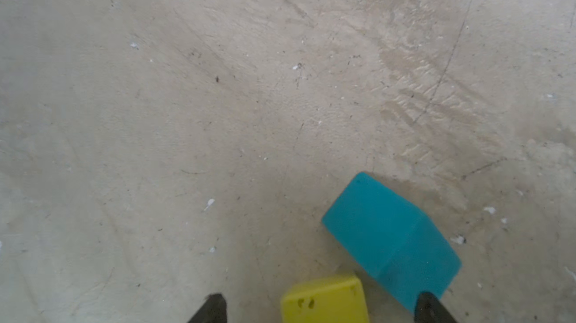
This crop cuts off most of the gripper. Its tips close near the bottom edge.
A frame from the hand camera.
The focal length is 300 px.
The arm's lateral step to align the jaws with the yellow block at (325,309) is 0.3 centimeters right.
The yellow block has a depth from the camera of 10.2 centimeters.
